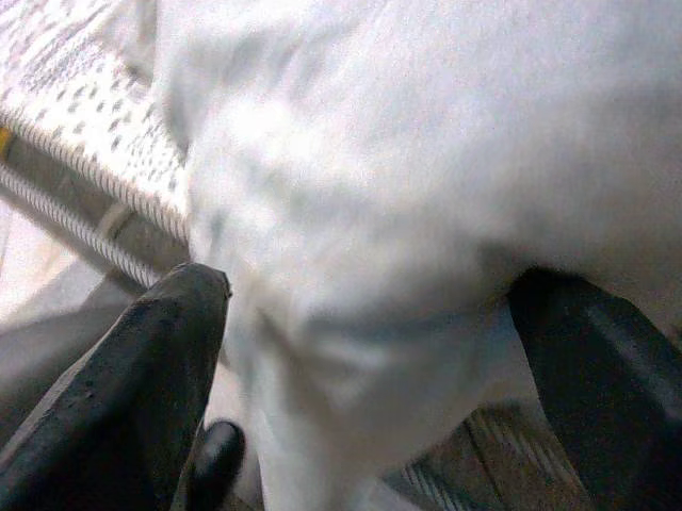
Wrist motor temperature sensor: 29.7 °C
[request] Work out how far the point at (348, 283) is from the camera's viewpoint.
[reply] 8.9 cm
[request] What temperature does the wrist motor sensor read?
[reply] 29.7 °C
[request] Let me know the depth of the spot seen at (425, 139).
[reply] 7.5 cm
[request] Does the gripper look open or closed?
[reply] The gripper looks open, with its two dark fingers spread apart.
[request] Work out whether the point at (88, 22) or the point at (587, 325) is the more distant one.
[reply] The point at (88, 22)
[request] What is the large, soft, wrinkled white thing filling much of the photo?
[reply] It looks like a piece of white cloth or something covered in white fabric.
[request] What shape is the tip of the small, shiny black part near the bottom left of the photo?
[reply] Its tip is rounded.
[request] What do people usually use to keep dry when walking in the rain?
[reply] An umbrella or raincoat
[request] The point at (357, 325) and the point at (494, 91): which is further from the camera?
[reply] The point at (357, 325)
